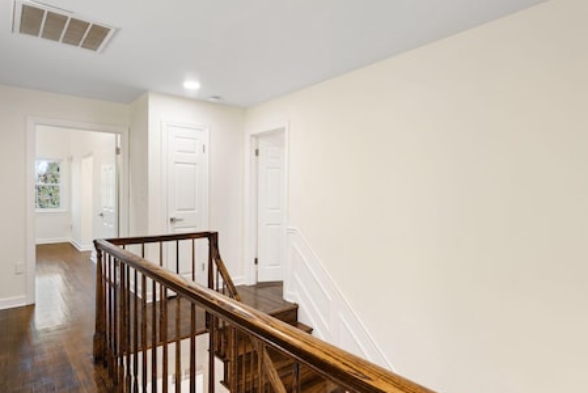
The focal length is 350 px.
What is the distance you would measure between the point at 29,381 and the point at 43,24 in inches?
92.8

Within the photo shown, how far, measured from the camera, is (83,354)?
2620mm

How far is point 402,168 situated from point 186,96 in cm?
262

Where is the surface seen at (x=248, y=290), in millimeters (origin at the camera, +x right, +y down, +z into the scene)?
(-581, 1185, 4377)

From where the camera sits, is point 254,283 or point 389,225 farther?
point 254,283

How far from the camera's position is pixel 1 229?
3.68m

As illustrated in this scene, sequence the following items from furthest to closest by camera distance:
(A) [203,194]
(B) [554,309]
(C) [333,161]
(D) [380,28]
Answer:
(A) [203,194]
(C) [333,161]
(D) [380,28]
(B) [554,309]

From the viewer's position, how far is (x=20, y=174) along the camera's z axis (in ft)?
12.4

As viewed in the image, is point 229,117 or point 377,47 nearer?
point 377,47

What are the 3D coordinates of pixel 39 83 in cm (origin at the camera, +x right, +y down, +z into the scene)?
(-263, -117, 360)

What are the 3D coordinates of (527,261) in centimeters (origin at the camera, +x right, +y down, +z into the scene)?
(140, 39, 210)

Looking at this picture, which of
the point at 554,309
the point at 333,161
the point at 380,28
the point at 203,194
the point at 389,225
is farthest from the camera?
the point at 203,194

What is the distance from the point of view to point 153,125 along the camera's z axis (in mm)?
3892

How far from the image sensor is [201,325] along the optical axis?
10.3 feet

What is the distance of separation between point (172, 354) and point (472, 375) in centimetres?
231

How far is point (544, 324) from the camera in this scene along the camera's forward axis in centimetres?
201

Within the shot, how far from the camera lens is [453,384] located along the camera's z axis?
2.40 m

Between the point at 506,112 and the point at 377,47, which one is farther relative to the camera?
the point at 377,47

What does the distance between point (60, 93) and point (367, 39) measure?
3486 millimetres

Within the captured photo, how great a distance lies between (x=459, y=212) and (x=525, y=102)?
0.78 m

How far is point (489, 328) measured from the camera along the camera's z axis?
2236 millimetres

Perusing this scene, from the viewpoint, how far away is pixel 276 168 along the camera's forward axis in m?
4.78

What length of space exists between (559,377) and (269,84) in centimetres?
326
